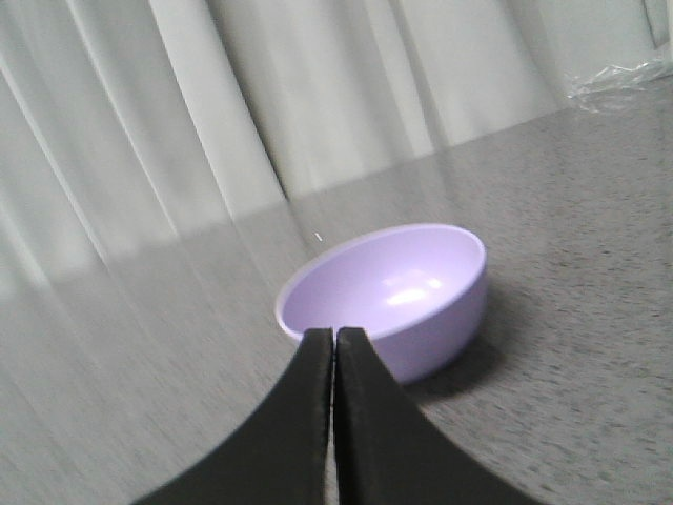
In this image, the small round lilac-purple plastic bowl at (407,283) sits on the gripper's right.
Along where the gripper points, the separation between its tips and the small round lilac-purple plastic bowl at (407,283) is 9.2 inches.
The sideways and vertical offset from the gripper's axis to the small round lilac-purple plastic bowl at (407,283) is 2.1 inches to the right and 3.7 inches down.
